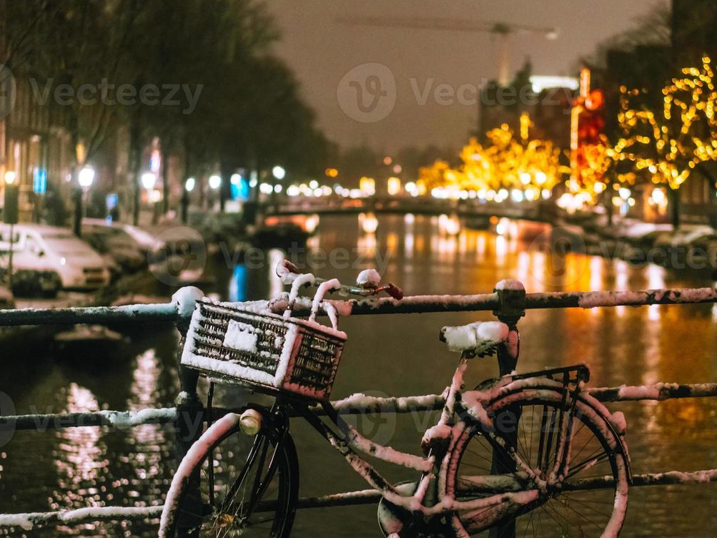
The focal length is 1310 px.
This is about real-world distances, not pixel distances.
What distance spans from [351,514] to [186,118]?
4730cm

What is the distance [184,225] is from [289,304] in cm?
5311

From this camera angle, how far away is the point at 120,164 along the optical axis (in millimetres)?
78364

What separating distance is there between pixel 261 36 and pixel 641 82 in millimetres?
17081

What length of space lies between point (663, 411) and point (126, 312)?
31.4ft

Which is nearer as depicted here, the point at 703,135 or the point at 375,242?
the point at 703,135

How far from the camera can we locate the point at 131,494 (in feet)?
31.5

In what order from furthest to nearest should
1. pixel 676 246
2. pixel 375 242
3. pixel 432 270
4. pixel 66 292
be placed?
pixel 375 242 > pixel 676 246 > pixel 432 270 > pixel 66 292

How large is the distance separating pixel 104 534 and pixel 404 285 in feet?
80.9

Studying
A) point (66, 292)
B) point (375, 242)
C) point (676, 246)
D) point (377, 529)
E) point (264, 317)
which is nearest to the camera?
point (264, 317)

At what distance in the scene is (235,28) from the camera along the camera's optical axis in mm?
55199

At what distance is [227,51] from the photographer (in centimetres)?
5533

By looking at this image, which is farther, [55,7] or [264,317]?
[55,7]

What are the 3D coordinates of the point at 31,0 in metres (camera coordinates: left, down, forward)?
(7.74, -6.36, 31.46)

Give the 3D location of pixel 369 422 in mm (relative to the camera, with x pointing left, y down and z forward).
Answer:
(-120, 1604, 13707)

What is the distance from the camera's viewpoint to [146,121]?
54.0 metres

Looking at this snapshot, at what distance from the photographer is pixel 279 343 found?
4385 millimetres

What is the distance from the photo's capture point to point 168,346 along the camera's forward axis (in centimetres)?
2110

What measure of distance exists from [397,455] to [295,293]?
715 millimetres

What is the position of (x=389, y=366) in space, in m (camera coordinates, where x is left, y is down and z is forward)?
(-0.42, 1.30, 17.40)

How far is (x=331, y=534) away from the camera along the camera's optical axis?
8.56 meters

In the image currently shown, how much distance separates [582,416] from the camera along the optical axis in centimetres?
513
